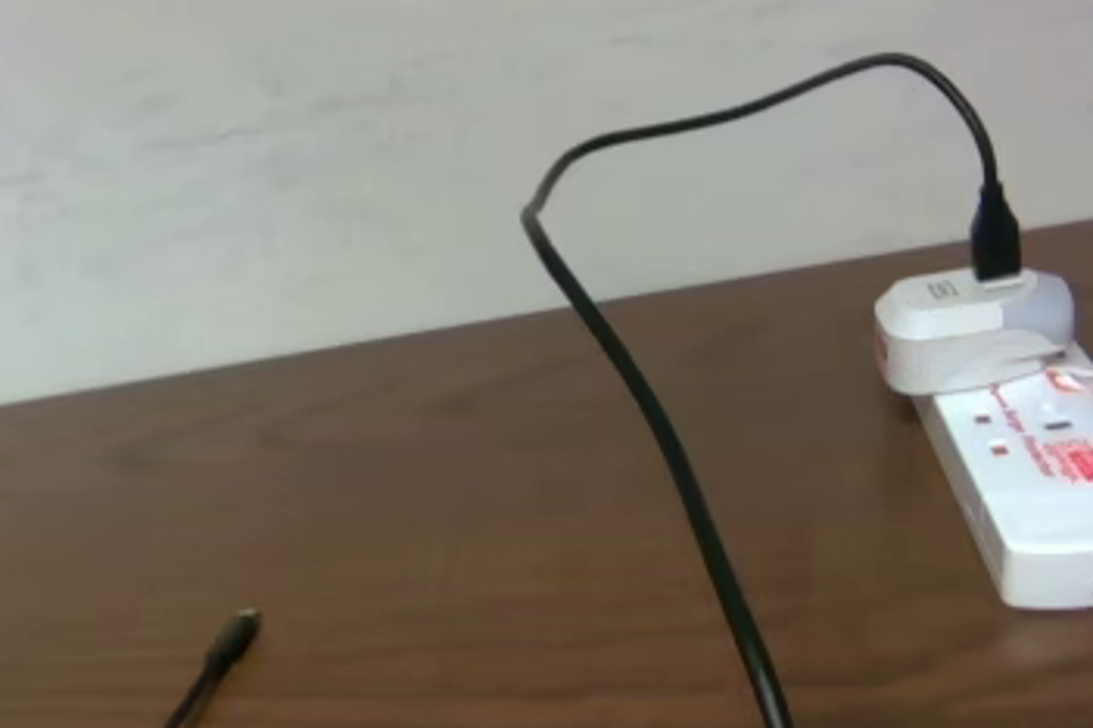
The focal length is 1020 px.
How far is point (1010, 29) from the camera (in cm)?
50.7
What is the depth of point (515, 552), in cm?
41.6
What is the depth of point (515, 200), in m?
0.580
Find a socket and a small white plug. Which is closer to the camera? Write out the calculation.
Socket: pixel (1082, 502), depth ≈ 32.1 cm
Small white plug: pixel (969, 334), depth ≈ 37.9 cm
Compare the depths: 32.1 < 37.9
Closer to the camera: socket
